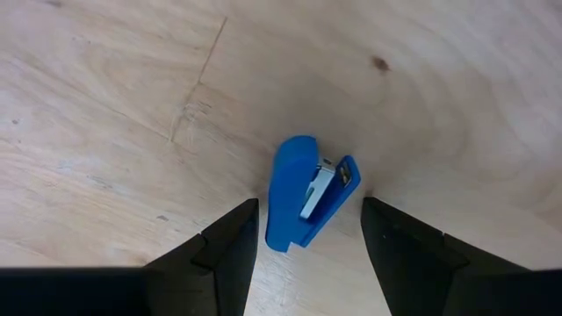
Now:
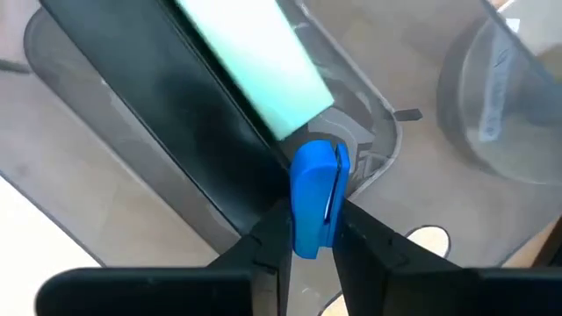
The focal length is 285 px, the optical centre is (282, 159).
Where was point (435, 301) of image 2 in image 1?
on the gripper
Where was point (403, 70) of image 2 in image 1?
out of view
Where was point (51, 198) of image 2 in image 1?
out of view
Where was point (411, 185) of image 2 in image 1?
out of view
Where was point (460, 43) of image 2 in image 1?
out of view
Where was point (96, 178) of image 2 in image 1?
out of view
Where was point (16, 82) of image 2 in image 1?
out of view
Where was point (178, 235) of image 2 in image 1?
out of view
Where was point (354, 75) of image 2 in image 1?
out of view
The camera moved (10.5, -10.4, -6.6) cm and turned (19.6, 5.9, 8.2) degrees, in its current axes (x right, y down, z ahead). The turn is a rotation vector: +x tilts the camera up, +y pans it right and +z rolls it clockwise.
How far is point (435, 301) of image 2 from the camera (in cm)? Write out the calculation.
Match in image 1: it moves with the camera, so can't triangulate
Depth ~ 4.3 cm
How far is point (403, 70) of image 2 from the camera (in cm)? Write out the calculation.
Match in image 1: out of view, so can't triangulate
Depth ~ 14.4 cm
